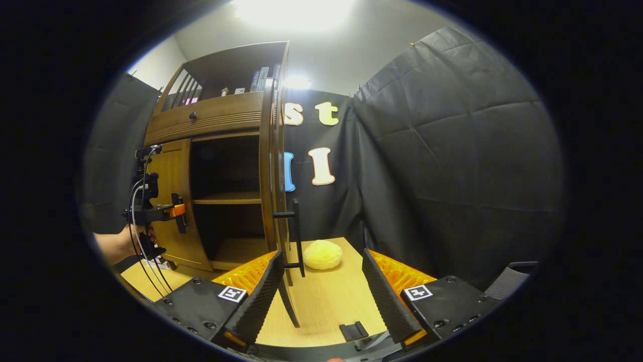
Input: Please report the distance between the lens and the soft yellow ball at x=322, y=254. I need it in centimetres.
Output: 61.9
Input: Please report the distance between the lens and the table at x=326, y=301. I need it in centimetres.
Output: 40.5
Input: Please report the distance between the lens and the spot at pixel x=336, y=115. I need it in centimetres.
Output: 136.3
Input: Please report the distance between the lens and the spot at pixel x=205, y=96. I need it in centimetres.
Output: 63.5
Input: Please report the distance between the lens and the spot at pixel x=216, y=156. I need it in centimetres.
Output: 67.5
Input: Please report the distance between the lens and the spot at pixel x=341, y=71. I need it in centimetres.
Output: 136.4
